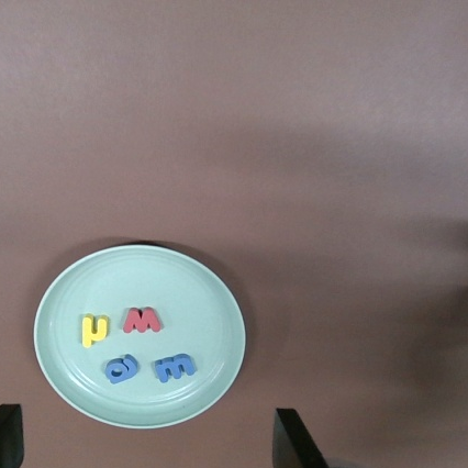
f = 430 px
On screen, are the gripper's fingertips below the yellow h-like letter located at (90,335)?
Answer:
Yes.
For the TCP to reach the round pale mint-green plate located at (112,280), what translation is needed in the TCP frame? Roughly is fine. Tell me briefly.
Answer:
Should be 0.05 metres to the left, 0.03 metres up and 0.24 metres forward.
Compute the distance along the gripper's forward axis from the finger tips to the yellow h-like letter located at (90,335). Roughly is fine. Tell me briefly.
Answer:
0.25 metres more.
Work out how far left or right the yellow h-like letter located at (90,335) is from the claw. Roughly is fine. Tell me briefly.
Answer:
For the yellow h-like letter located at (90,335): 0.07 metres to the left.
